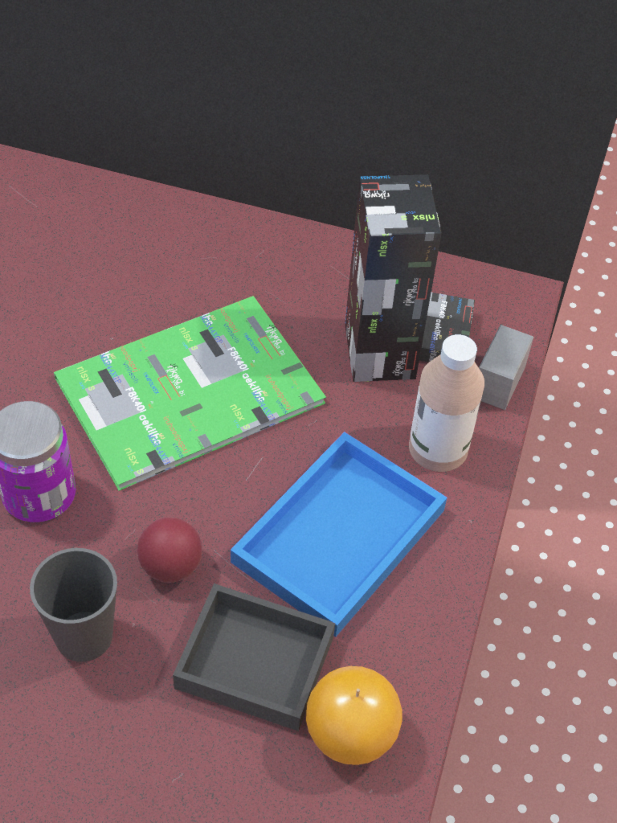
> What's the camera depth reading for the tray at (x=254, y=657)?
107.9 cm.
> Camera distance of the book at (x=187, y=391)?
Maybe 124.1 cm.
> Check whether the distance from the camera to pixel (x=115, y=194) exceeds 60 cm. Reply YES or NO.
YES
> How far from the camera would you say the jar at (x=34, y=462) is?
Approximately 108.2 cm.
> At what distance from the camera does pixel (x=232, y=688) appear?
Pixel (x=232, y=688) sits about 106.1 cm away.
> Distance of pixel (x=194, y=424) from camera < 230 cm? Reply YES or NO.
YES
